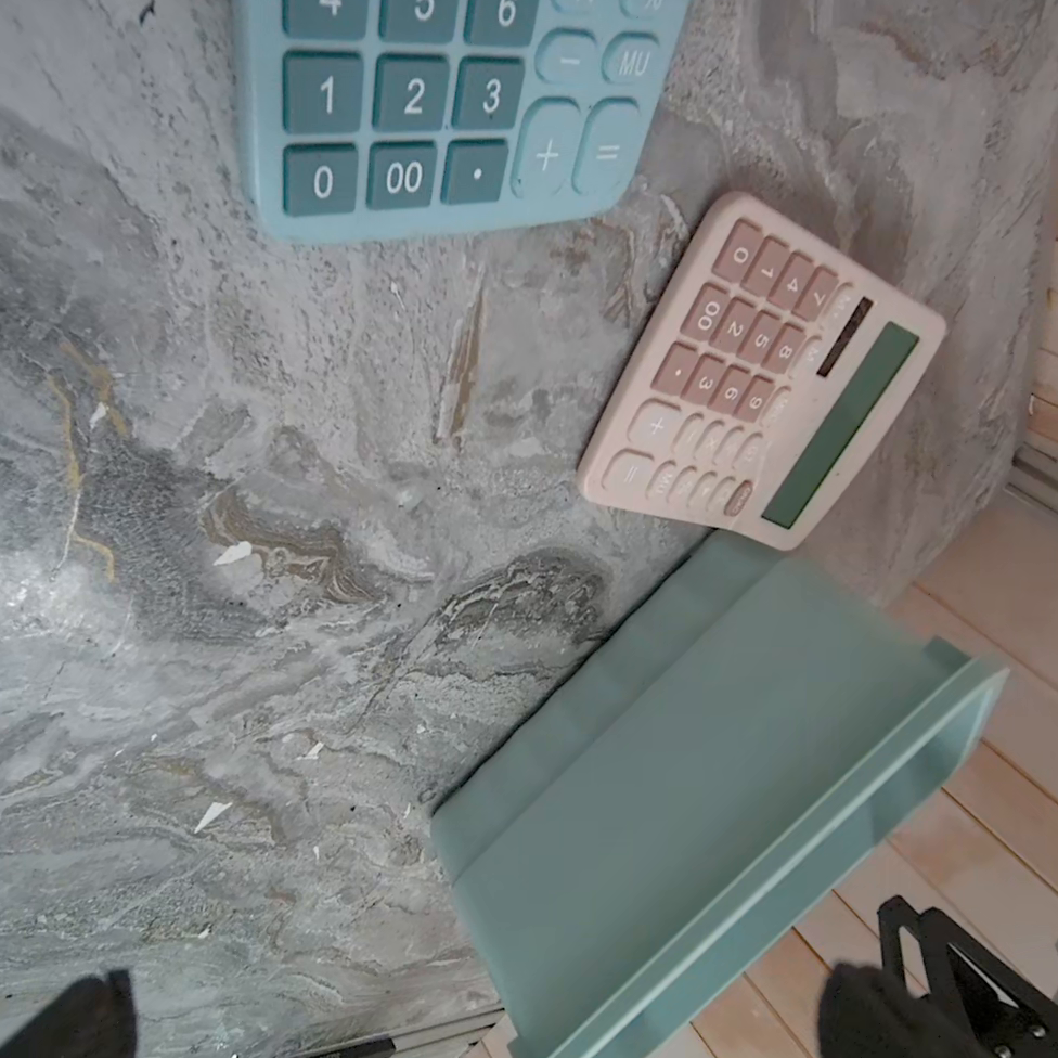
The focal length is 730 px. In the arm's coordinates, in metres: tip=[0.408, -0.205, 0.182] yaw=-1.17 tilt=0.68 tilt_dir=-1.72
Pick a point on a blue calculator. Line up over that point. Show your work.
Blue calculator: at (454, 51)
Where the gripper would land: (120, 395)
Gap right in the picture ~ 0.091 m
Gap up in the picture ~ 0.063 m
Picture right, in the arm's axes = (cos(yaw), sin(yaw)) = (cos(-1.17), sin(-1.17)) = (0.390, -0.921)
Picture up, in the arm's axes = (-sin(yaw), cos(yaw)) = (0.921, 0.390)
Move = gap right * picture right + gap up * picture up = 0.091 * (0.390, -0.921) + 0.063 * (0.921, 0.390) = (0.094, -0.059) m
New position = tip + move = (0.408, -0.205) + (0.094, -0.059) = (0.502, -0.264) m
Distance to move = sqrt(0.094**2 + (-0.059)**2) = 0.111 m
Lined up before the move (within 0.02 m)? 0.111 >= 0.02, so no
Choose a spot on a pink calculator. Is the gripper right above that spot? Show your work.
Pink calculator: at (772, 372)
Where the gripper would land: (120, 395)
Gap right in the picture ~ 0.238 m
Gap up in the picture ~ -0.059 m (measured in the arm's xy plane; from this camera angle, the point appears above the landing spot)
Picture right, in the arm's axes = (cos(yaw), sin(yaw)) = (cos(-1.17), sin(-1.17)) = (0.390, -0.921)
Picture up, in the arm's axes = (-sin(yaw), cos(yaw)) = (0.921, 0.390)
Move = gap right * picture right + gap up * picture up = 0.238 * (0.390, -0.921) + (-0.059) * (0.921, 0.390) = (0.038, -0.242) m
New position = tip + move = (0.408, -0.205) + (0.038, -0.242) = (0.446, -0.447) m
Distance to move = sqrt(0.038**2 + (-0.242)**2) = 0.245 m
Lined up (within 0.02 m)? 0.245 >= 0.02, so no
